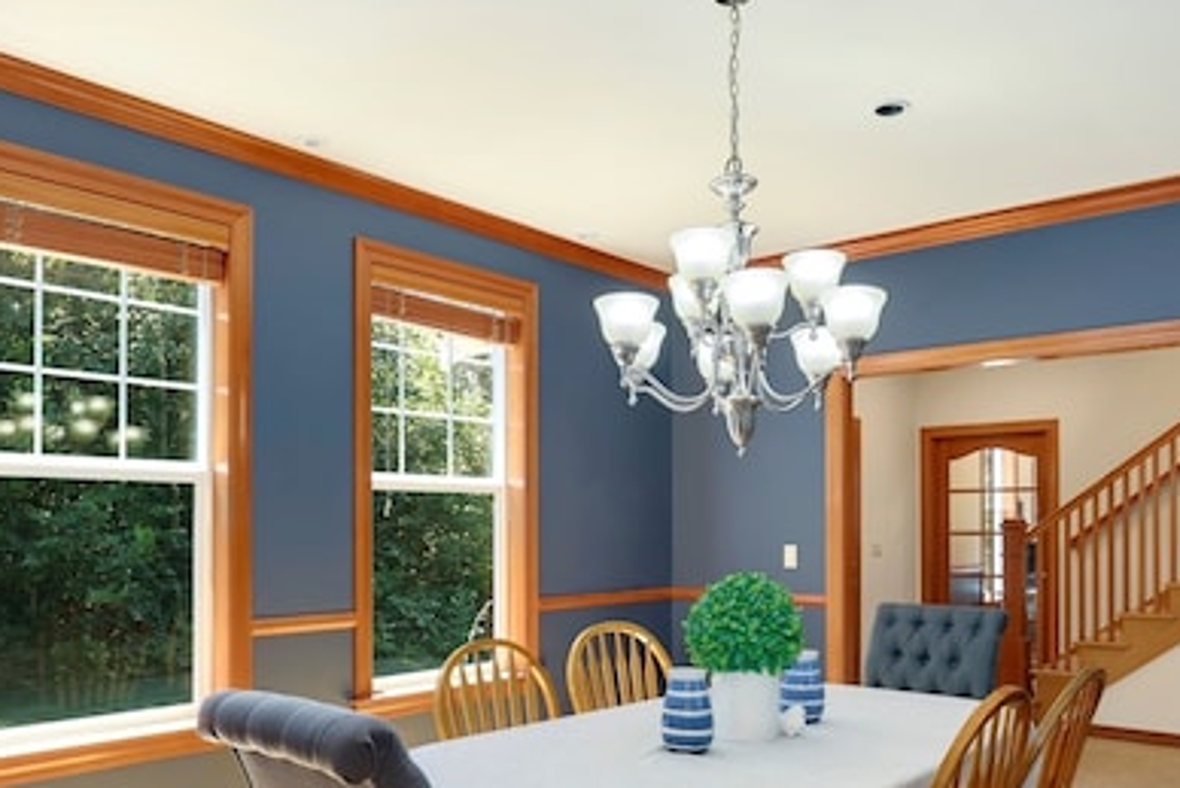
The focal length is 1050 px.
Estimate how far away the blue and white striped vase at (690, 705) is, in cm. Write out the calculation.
Endpoints: (687, 666), (687, 754)
Actual size ≈ 20.6 cm
Size in the image = 754 − 666 = 88 px
Distance from the camera = focal length × actual size ÷ size in the image = 1050 × 20.6 ÷ 88 = 245.8 cm
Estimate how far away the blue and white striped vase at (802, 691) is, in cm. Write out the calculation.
Endpoints: (808, 648), (808, 725)
Actual size ≈ 21.1 cm
Size in the image = 725 − 648 = 77 px
Distance from the camera = focal length × actual size ÷ size in the image = 1050 × 21.1 ÷ 77 = 287.7 cm
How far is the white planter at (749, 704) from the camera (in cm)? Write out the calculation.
Endpoints: (745, 671), (745, 743)
Actual size ≈ 17.9 cm
Size in the image = 743 − 671 = 72 px
Distance from the camera = focal length × actual size ÷ size in the image = 1050 × 17.9 ÷ 72 = 261.0 cm
